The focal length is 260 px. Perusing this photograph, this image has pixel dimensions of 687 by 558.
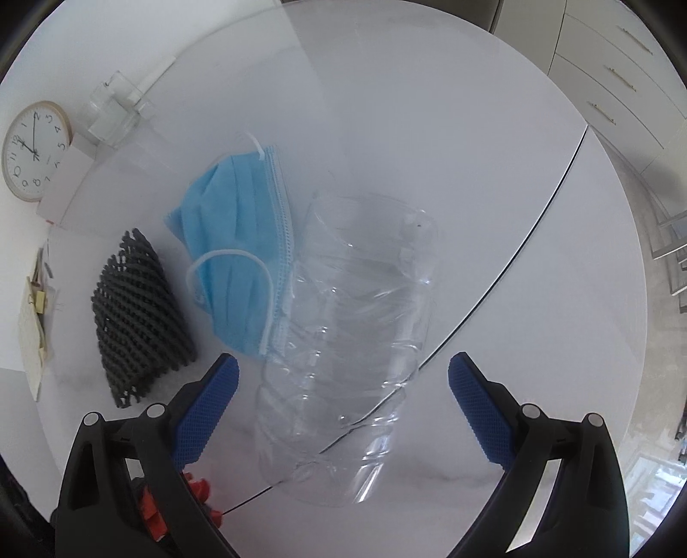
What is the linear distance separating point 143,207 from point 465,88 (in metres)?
0.338

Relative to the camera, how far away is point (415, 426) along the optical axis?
0.405 ft

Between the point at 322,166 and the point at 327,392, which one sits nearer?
the point at 327,392

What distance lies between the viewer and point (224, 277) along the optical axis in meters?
0.127

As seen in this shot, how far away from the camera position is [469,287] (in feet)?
0.438

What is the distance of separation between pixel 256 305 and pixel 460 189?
13.8 cm

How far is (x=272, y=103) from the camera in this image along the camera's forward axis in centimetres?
20.5

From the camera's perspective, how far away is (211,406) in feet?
0.260

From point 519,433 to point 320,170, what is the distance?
181 millimetres

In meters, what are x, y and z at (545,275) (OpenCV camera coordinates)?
(0.121, -0.004, 0.123)

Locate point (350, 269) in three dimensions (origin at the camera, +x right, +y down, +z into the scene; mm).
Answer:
(4, -8, 151)

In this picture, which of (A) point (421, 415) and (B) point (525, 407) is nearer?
(B) point (525, 407)

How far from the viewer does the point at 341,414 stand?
0.134 meters

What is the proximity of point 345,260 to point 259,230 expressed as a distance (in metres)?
0.052

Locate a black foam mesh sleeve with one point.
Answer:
(138,318)

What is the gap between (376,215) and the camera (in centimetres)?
15.5

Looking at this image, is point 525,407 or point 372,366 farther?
point 372,366

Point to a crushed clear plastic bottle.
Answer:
[351,343]

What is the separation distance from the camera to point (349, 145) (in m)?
0.171

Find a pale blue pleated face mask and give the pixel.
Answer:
(240, 257)
